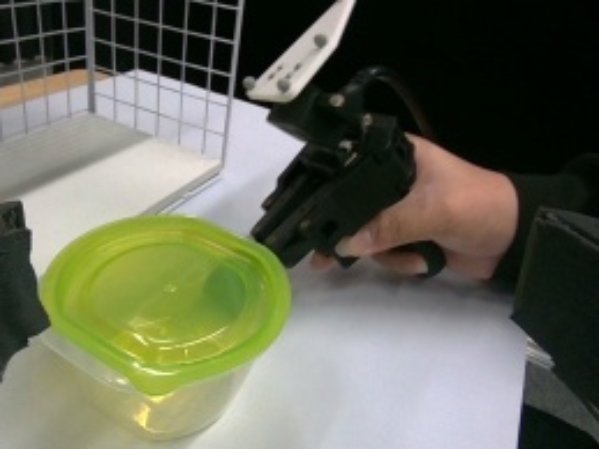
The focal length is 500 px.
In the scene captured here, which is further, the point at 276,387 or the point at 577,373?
the point at 276,387

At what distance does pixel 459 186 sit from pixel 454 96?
76.4cm

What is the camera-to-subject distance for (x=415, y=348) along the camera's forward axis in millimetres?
305

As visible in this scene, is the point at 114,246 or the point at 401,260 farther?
the point at 401,260

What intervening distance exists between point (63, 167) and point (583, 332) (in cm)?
37.0

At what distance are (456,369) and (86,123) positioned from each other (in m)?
0.365

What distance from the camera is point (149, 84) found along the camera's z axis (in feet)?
1.966

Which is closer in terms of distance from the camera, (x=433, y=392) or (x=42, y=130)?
(x=433, y=392)

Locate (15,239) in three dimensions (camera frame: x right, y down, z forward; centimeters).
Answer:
(-4.8, 0.3, 7.9)

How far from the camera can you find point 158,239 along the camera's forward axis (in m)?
0.243

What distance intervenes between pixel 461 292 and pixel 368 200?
0.420 feet

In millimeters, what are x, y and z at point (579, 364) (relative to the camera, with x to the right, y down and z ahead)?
(43, 22, 86)

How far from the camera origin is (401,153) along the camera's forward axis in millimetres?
278

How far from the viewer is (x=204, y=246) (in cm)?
24.7

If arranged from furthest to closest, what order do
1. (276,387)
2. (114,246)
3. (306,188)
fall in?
(306,188) → (276,387) → (114,246)

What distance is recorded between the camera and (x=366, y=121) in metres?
0.273

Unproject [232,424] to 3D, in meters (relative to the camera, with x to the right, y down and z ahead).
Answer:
(-0.032, 0.093, 0.234)

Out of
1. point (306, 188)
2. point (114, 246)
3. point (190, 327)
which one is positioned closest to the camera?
point (190, 327)

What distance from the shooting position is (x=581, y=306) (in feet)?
0.279

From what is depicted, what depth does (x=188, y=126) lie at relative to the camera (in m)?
0.509

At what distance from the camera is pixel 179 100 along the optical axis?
57.1 cm

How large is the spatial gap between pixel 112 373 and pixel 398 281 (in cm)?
22.8
